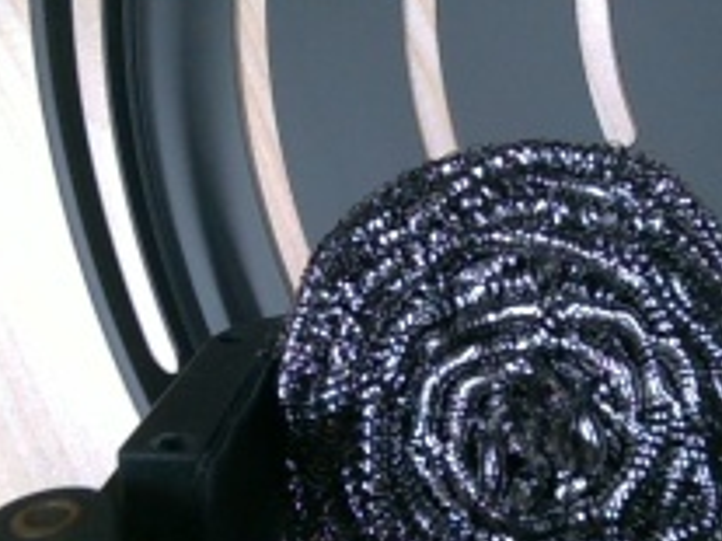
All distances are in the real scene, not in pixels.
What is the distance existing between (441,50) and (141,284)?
0.088 meters

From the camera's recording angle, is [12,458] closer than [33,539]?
No

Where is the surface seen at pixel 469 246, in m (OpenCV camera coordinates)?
(0.010, -0.002, 0.069)

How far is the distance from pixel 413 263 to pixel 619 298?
19mm

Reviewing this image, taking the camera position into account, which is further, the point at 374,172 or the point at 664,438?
the point at 374,172

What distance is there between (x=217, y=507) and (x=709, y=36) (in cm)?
15.3

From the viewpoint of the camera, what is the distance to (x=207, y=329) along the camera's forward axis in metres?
0.177

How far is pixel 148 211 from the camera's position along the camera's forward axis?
7.10 inches

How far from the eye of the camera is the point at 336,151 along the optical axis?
0.177 metres

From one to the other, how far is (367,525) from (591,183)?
0.038 metres

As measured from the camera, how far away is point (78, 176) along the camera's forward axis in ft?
0.597

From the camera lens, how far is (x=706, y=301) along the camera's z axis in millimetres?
66

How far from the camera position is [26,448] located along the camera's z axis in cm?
18.5

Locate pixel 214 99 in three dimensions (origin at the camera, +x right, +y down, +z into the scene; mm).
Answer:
(-33, -39, 182)

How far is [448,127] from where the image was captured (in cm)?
17.3

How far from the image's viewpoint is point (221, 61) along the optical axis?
182 mm

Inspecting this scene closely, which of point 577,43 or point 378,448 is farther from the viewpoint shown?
point 577,43

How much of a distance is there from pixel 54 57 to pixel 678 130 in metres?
0.145

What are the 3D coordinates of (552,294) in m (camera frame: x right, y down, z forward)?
(0.017, 0.002, 0.066)

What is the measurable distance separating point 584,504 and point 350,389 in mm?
24

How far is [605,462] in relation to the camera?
0.213 feet
